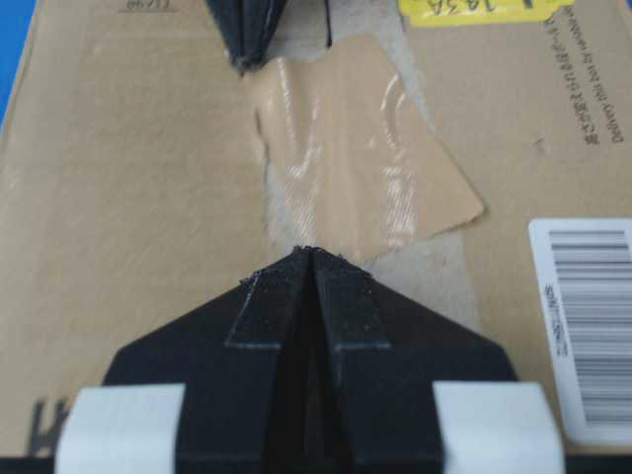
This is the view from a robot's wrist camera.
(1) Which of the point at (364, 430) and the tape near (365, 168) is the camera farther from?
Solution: tape near (365, 168)
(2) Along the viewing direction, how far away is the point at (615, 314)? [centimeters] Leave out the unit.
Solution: 16.5
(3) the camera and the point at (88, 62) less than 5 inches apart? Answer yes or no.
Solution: no
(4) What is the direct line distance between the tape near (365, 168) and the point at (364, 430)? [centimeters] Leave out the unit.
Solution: 11.7
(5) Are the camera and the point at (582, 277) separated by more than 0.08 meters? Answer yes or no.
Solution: yes
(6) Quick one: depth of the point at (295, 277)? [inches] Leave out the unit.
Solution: 5.3
